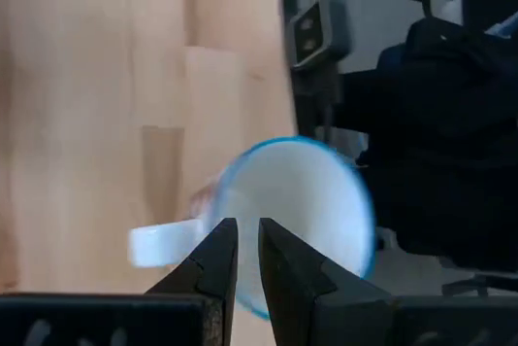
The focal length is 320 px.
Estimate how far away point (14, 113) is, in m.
0.206
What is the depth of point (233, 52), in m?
0.270
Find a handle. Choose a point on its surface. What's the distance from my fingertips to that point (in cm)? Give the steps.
Where the fingertips would meet: pixel (251, 233), depth ~ 11.0 cm
Handle: pixel (157, 244), depth ~ 13.6 cm
Forward = object depth - fingertip depth = 13.6 - 11.0 = 2.6 cm
Right of the fingertips ~ -3.8 cm
Down from the fingertips ~ 1.0 cm
Distance = sqrt(forward**2 + right**2 + down**2) = sqrt(2.6**2 + (-3.8)**2 + 1.0**2) = 4.7 cm
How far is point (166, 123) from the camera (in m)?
0.241
